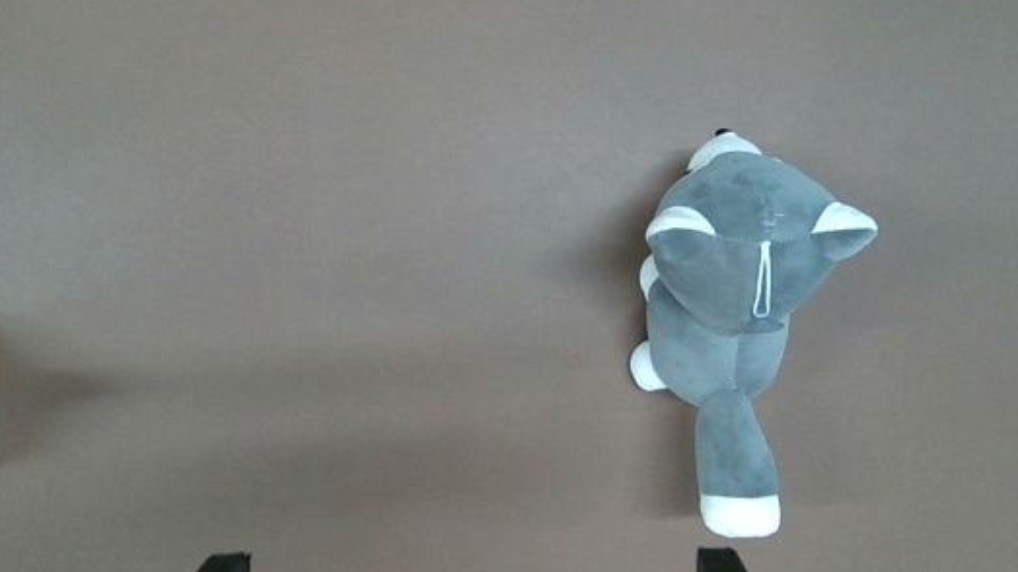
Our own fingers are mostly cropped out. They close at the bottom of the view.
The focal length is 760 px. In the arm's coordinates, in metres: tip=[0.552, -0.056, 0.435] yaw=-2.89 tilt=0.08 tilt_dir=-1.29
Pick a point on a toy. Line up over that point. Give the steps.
Toy: pixel (746, 236)
Spot straight below the gripper: (507, 339)
Offset right in the picture ≈ 0.147 m
Offset up in the picture ≈ 0.077 m
Picture right, in the arm's axes = (cos(yaw), sin(yaw)) = (cos(-2.89), sin(-2.89)) = (-0.969, -0.249)
Picture up, in the arm's axes = (-sin(yaw), cos(yaw)) = (0.249, -0.969)
Move = offset right * picture right + offset up * picture up = 0.147 * (-0.969, -0.249) + 0.077 * (0.249, -0.969) = (-0.123, -0.111) m
Target = tip + move = (0.552, -0.056) + (-0.123, -0.111) = (0.429, -0.167) m
Length of the move = sqrt((-0.123)^2 + (-0.111)^2) = 0.166 m
Lined up to begin with (within 0.02 m)? 0.166 >= 0.02, so no
